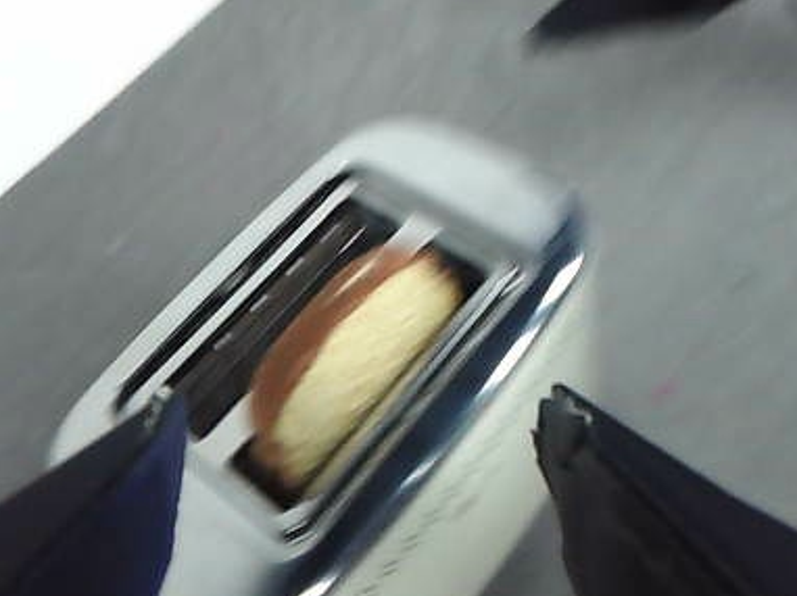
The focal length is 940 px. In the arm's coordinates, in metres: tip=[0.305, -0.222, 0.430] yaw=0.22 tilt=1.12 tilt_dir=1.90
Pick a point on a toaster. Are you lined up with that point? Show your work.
Toaster: pixel (370, 415)
Where the gripper would land if it went straight down: below the picture
Offset right in the picture ≈ -0.047 m
Offset up in the picture ≈ 0.141 m
Picture right, in the arm's axes = (cos(yaw), sin(yaw)) = (cos(0.22), sin(0.22)) = (0.976, 0.218)
Picture up, in the arm's axes = (-sin(yaw), cos(yaw)) = (-0.218, 0.976)
Move = offset right * picture right + offset up * picture up = -0.047 * (0.976, 0.218) + 0.141 * (-0.218, 0.976) = (-0.077, 0.127) m
New position = tip + move = (0.305, -0.222) + (-0.077, 0.127) = (0.228, -0.095) m
Length of the move = sqrt((-0.077)^2 + 0.127^2) = 0.149 m
Lined up (within 0.02 m)? 0.149 >= 0.02, so no
